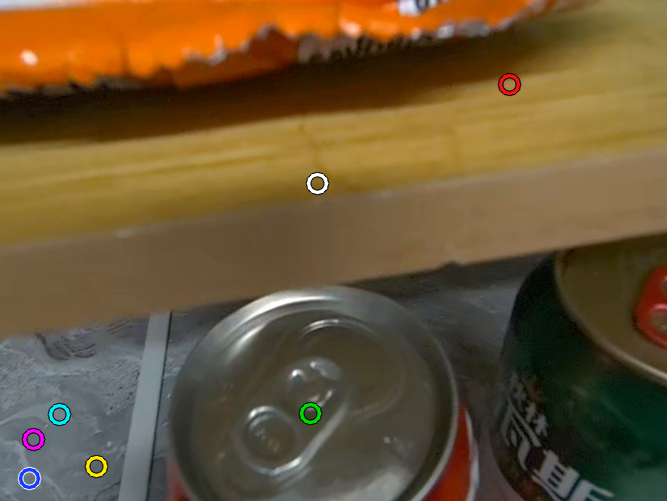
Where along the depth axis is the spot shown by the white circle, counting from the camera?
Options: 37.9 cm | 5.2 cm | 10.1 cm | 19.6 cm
5.2 cm
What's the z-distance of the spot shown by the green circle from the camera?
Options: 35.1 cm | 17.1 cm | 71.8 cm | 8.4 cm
8.4 cm
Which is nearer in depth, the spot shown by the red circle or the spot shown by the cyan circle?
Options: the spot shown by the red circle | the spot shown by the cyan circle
the spot shown by the red circle
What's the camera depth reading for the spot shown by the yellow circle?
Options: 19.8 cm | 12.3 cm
19.8 cm
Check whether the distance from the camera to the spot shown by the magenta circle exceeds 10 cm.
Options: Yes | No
Yes
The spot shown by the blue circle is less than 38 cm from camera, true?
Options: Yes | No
Yes
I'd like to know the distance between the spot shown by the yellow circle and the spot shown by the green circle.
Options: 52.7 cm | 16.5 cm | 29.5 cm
16.5 cm
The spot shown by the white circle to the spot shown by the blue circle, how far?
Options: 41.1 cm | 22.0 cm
22.0 cm
